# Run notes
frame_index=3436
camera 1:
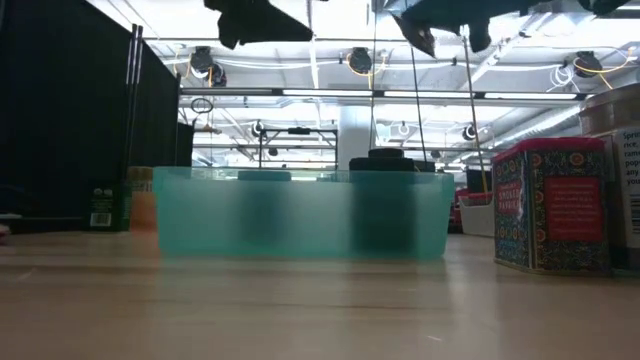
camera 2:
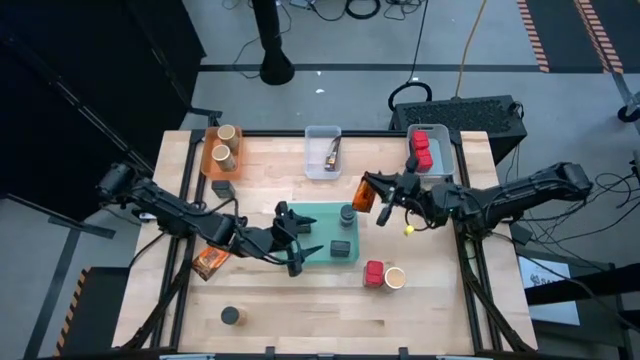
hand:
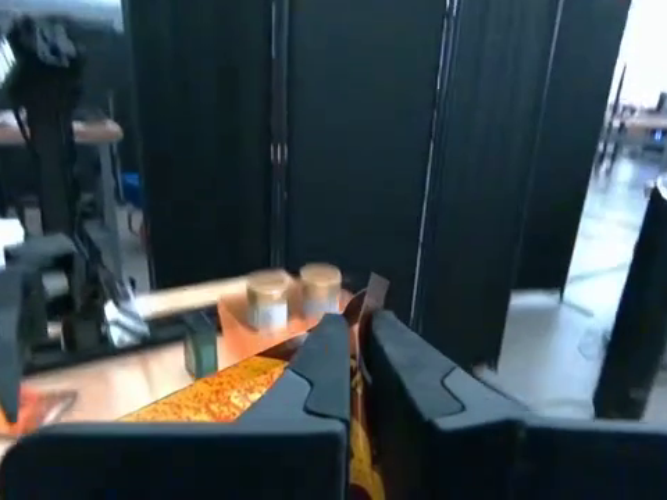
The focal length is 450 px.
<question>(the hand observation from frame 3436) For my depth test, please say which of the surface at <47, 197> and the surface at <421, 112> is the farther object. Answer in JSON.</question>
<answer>{"result": "surface at <421, 112>"}</answer>
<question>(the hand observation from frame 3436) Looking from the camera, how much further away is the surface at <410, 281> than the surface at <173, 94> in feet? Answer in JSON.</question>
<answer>{"result_ft": 1.4}</answer>
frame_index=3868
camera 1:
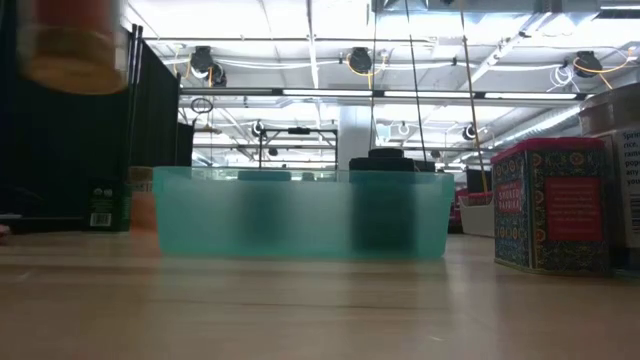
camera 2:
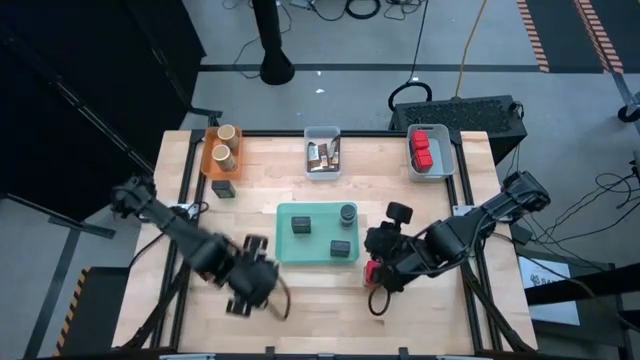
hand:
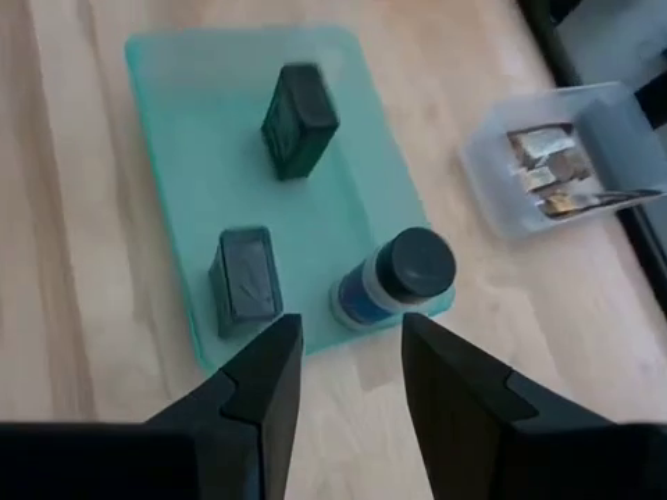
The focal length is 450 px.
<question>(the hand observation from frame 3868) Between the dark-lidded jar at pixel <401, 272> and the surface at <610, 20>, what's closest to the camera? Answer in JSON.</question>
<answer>{"result": "dark-lidded jar at pixel <401, 272>"}</answer>
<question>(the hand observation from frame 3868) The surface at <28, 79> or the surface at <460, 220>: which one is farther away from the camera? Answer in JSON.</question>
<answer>{"result": "surface at <460, 220>"}</answer>
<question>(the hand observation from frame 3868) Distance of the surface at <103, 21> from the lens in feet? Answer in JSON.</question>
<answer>{"result_ft": 1.2}</answer>
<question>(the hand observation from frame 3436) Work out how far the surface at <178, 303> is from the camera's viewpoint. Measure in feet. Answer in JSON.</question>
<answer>{"result_ft": 2.4}</answer>
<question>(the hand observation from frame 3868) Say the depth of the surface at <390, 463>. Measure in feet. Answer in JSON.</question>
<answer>{"result_ft": 1.1}</answer>
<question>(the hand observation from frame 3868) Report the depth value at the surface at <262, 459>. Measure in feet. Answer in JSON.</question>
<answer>{"result_ft": 0.2}</answer>
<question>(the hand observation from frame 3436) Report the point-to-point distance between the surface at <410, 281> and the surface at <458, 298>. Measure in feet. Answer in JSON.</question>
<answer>{"result_ft": 0.9}</answer>
